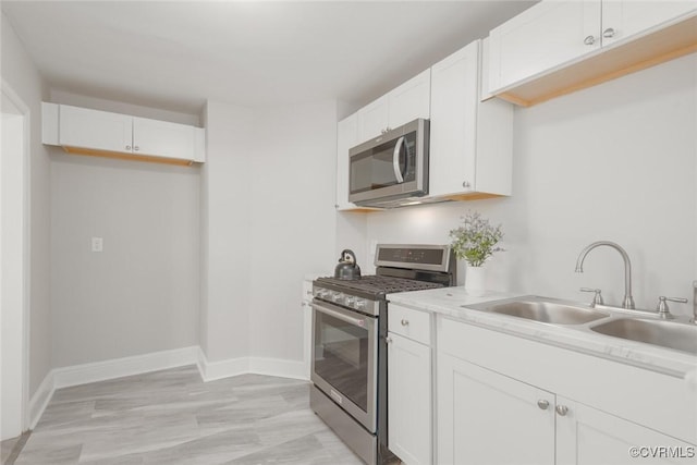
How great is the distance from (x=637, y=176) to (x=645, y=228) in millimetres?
220

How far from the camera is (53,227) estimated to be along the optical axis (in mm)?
3070

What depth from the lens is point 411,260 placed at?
262 centimetres

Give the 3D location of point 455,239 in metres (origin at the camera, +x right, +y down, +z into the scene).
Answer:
(0.69, 0.04, 2.36)

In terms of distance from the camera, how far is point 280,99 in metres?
3.26

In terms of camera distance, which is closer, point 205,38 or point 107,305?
point 205,38

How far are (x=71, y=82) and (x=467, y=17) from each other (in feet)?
9.78

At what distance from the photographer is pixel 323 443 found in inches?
88.4

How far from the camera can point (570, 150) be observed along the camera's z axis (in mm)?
1813

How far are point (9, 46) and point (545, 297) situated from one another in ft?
10.6

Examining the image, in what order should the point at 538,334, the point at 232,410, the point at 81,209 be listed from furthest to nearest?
1. the point at 81,209
2. the point at 232,410
3. the point at 538,334

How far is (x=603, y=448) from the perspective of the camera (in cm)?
110

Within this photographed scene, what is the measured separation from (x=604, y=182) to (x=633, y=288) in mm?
479

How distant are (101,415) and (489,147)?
3105 mm

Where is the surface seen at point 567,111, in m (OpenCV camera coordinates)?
(1.09, -0.60, 1.83)

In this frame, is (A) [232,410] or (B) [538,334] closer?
(B) [538,334]

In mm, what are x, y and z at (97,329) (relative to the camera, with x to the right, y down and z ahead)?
(-2222, 858, 3254)

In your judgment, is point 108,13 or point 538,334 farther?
point 108,13

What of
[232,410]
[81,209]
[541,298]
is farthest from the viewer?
[81,209]

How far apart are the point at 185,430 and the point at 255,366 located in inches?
41.3

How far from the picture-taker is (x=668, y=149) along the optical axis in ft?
4.85

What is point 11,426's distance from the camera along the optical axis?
2.26m

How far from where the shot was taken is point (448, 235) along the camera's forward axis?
8.15 feet
